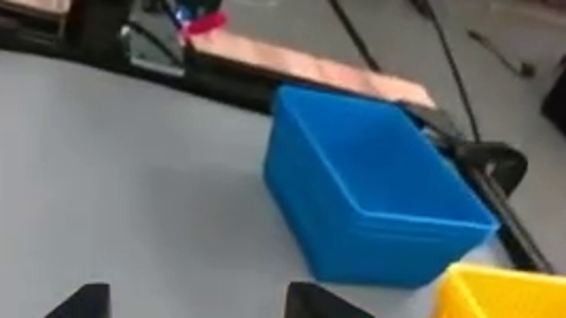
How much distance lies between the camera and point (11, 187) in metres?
0.42

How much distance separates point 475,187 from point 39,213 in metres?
0.41

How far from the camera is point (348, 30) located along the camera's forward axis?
3.25 metres

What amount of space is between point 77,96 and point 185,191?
0.13 metres

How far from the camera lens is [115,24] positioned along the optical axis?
58.2 centimetres

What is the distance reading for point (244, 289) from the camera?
43.3 cm

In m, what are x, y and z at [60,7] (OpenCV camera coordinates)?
(-0.213, -0.146, 0.647)

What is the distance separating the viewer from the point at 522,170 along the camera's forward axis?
70.5 centimetres

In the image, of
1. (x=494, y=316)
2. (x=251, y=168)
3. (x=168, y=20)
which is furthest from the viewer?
(x=168, y=20)

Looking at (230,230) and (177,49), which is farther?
(177,49)

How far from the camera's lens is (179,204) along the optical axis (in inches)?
18.86

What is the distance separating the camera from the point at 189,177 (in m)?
0.51

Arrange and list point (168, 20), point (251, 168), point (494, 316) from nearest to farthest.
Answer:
point (494, 316), point (251, 168), point (168, 20)

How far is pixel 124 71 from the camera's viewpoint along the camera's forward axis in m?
0.60

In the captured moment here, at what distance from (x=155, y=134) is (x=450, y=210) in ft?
0.73

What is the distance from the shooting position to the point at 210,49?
68.2cm

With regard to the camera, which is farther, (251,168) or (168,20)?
(168,20)

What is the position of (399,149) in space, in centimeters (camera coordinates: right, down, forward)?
(8.7, -0.7, 56.7)

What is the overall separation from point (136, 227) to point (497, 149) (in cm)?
38.1

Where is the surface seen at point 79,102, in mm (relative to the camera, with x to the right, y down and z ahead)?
(-163, -46, 540)

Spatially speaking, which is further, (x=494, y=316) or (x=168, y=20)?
(x=168, y=20)

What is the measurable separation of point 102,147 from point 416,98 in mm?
417

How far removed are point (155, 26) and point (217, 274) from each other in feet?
0.97
